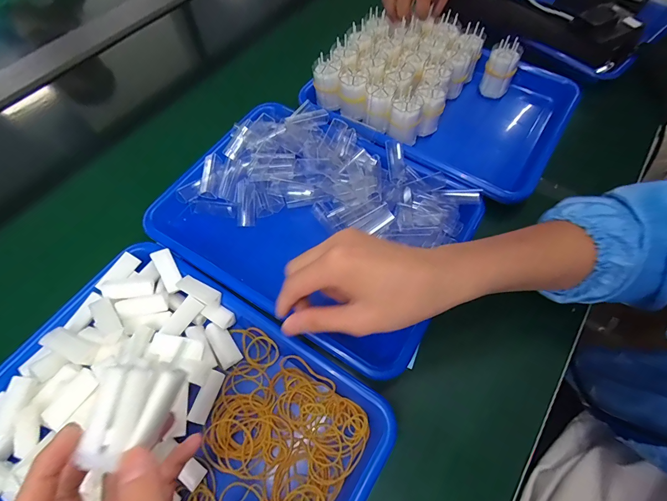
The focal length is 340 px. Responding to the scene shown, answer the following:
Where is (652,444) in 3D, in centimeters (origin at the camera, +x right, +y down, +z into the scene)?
(28.2, 17.1, 29.9)

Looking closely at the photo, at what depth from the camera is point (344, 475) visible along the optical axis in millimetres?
286

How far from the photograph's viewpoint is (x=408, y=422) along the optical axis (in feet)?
1.302

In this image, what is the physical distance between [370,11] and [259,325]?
466 mm

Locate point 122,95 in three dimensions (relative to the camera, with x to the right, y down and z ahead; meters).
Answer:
(-0.956, -0.702, 1.539)

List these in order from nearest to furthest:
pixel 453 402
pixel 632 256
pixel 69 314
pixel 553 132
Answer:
1. pixel 632 256
2. pixel 69 314
3. pixel 453 402
4. pixel 553 132

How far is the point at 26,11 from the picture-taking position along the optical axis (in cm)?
103.9

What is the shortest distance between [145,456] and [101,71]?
1757 mm

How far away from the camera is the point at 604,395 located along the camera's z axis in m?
0.393

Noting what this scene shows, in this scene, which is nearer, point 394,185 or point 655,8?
point 394,185

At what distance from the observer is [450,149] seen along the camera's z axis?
0.586m

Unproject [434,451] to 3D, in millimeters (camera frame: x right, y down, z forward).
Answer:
(113, 227, 383)

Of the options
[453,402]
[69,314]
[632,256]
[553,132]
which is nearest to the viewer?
[632,256]

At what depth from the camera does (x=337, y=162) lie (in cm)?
40.8

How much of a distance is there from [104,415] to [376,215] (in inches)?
11.67

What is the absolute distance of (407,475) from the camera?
373mm

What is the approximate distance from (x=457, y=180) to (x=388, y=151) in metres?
0.091

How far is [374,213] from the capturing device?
0.387m

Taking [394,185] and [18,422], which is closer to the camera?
[18,422]

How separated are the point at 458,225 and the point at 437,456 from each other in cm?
25.9

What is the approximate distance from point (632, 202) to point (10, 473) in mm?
578

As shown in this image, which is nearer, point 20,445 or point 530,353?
point 20,445

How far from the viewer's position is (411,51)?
1.493ft
